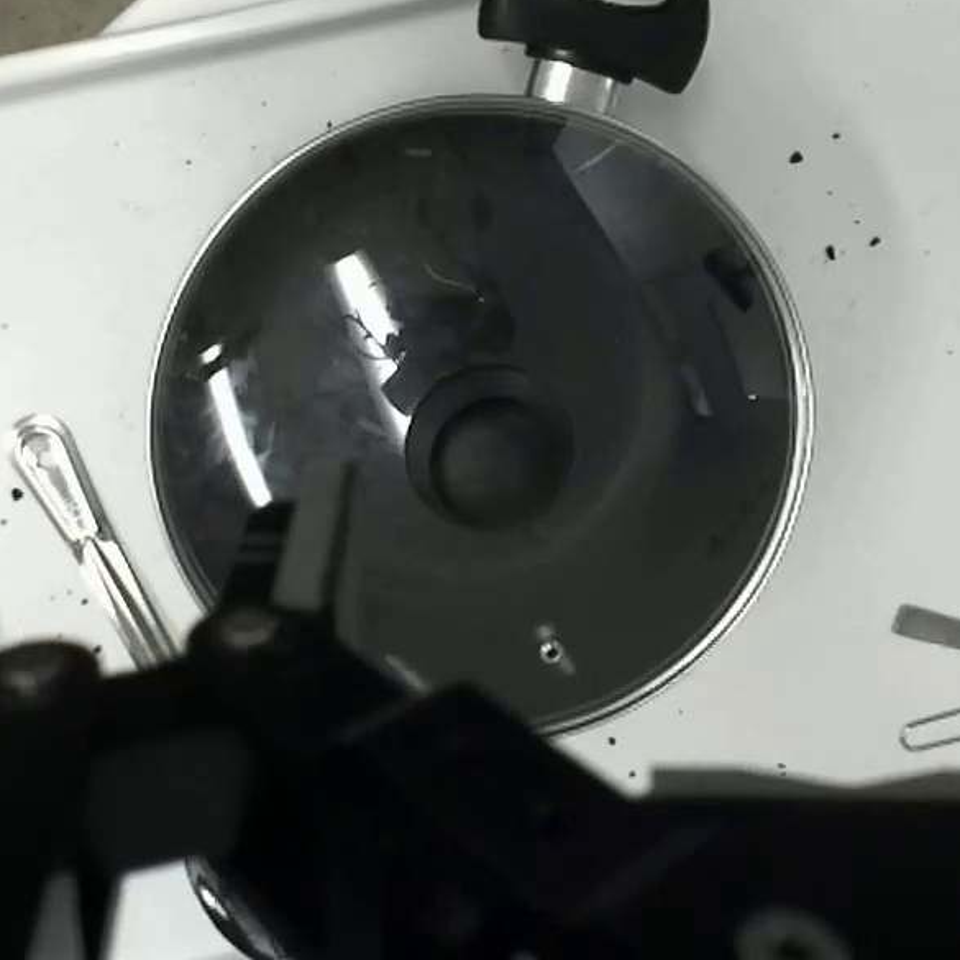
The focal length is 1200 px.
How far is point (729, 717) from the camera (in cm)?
59.7
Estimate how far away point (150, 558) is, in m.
0.57
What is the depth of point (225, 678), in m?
0.11
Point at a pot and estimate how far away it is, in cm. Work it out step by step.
Location: (483, 314)
Edges: (319, 138), (751, 599)
Span in pixels = sqrt((751 - 319)**2 + (599 - 138)**2) = 632 px
True span ~ 24.1 cm
Depth = focal length * true span / span in pixels = 1200 * 24.1 / 632 = 45.8 cm
